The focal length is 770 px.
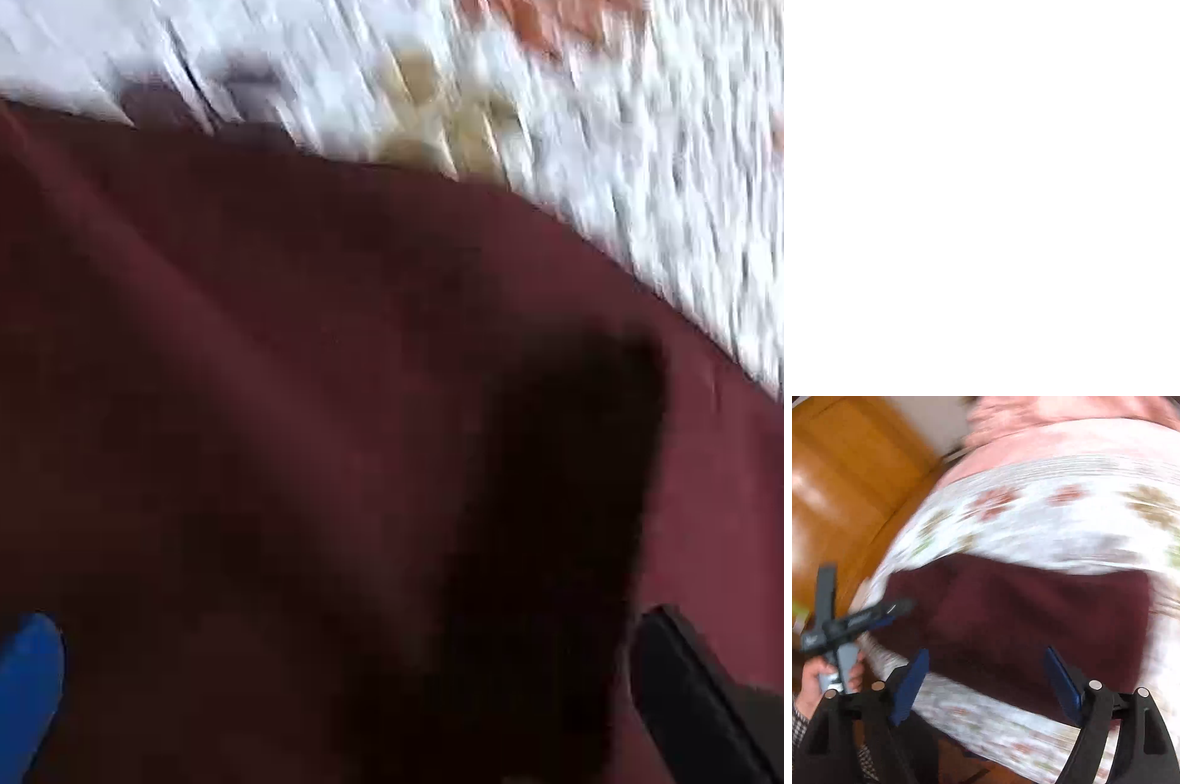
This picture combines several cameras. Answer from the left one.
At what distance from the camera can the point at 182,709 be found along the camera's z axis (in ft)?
0.48

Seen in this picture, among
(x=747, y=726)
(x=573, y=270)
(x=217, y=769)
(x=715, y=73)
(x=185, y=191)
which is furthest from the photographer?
(x=715, y=73)

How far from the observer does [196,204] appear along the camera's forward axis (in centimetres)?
19.4

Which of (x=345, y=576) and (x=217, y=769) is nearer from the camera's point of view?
(x=217, y=769)

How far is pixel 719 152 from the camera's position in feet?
1.04

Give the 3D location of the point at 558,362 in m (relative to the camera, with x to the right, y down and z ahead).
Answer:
(0.046, -0.008, 0.209)

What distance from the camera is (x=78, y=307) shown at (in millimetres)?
175

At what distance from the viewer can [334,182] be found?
0.21 meters

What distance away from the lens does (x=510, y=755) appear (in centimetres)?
15.9

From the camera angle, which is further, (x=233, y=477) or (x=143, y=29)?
(x=143, y=29)

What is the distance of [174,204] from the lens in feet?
0.63

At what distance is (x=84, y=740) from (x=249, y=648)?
41 mm

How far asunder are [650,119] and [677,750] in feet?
0.93

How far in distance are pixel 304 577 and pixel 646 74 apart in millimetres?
281

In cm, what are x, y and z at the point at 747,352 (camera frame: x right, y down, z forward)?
(13.4, -1.5, 26.9)

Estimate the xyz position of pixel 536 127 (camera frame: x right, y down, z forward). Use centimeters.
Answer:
(5.5, -10.0, 27.6)

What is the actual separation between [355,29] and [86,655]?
23.1 centimetres

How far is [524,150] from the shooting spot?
26.8 cm

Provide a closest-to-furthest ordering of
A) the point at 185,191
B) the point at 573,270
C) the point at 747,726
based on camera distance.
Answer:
1. the point at 747,726
2. the point at 185,191
3. the point at 573,270

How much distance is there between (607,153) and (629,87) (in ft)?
0.18

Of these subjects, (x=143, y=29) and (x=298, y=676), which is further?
(x=143, y=29)

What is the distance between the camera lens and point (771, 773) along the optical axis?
7.1 cm

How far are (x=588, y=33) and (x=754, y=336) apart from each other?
15.7 centimetres
